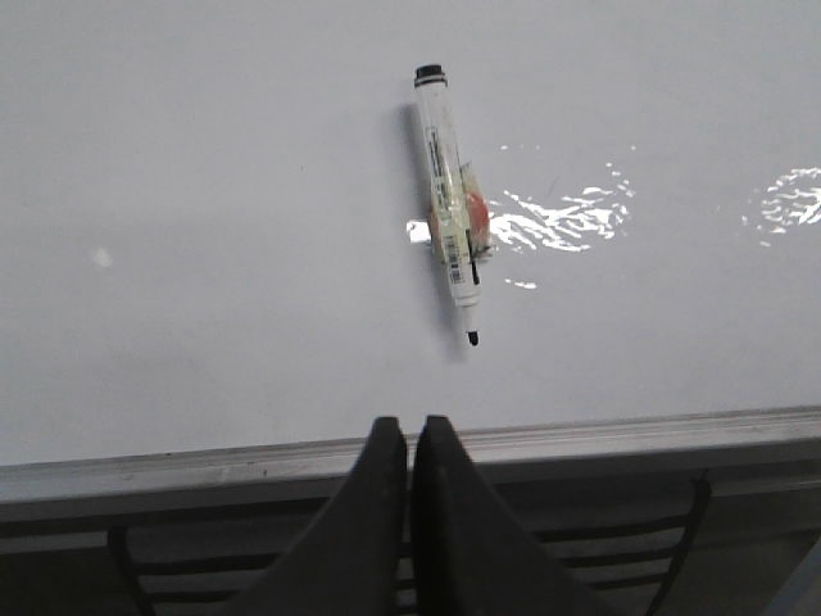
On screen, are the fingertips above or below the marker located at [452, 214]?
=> The fingertips appear below the marker located at [452, 214] in the frame.
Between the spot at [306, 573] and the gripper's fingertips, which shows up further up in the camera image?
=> In the camera image, the gripper's fingertips appear further up.
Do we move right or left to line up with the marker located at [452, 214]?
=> Looks like right.
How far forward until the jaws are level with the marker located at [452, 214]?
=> Estimated 19 cm.
